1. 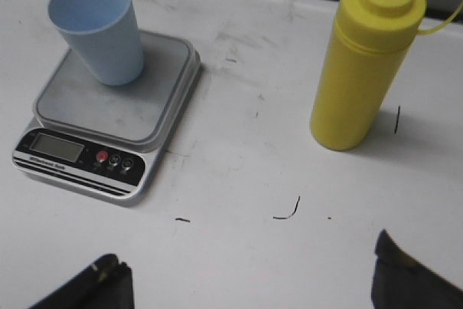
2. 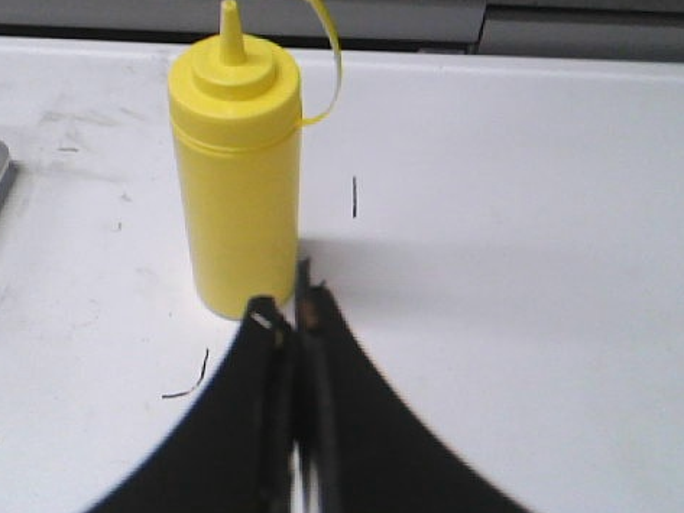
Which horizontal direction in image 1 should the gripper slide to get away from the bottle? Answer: left
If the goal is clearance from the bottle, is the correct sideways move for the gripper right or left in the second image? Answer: right
